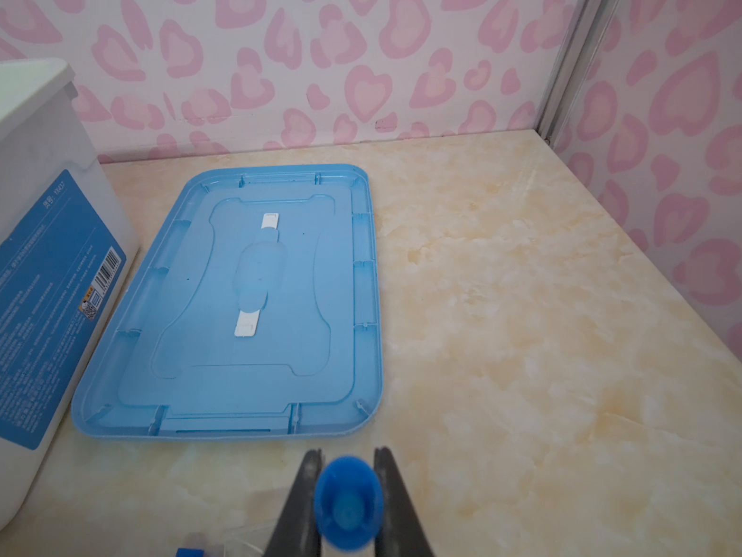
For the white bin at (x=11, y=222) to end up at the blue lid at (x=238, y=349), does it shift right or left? right
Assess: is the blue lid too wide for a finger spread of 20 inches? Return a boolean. false
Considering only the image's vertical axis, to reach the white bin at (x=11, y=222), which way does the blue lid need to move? up
